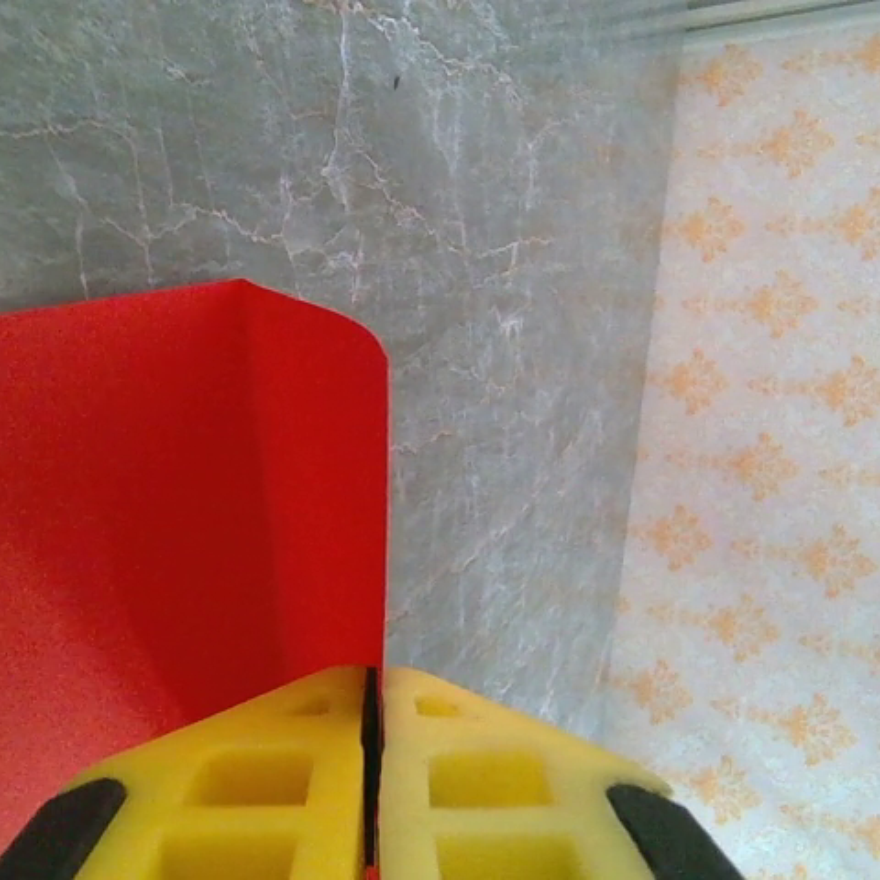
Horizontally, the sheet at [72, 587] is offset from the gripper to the left.
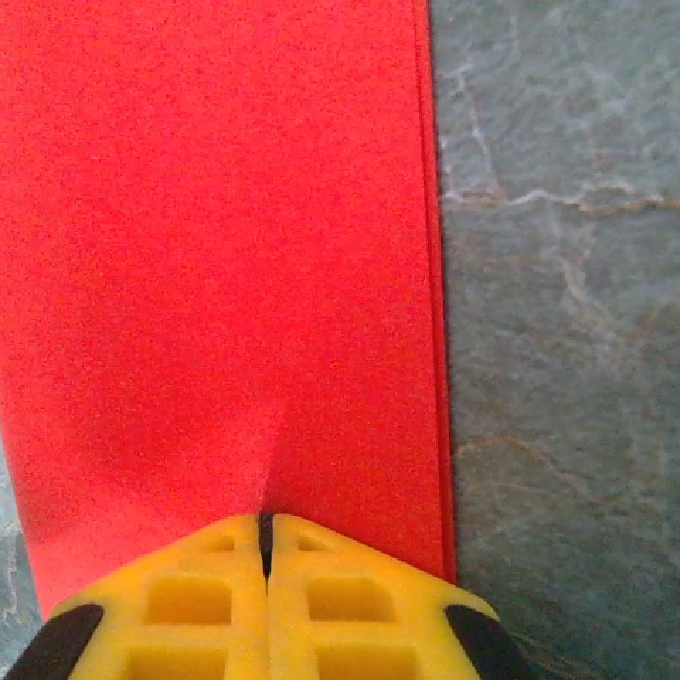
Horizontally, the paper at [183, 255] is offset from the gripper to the left.
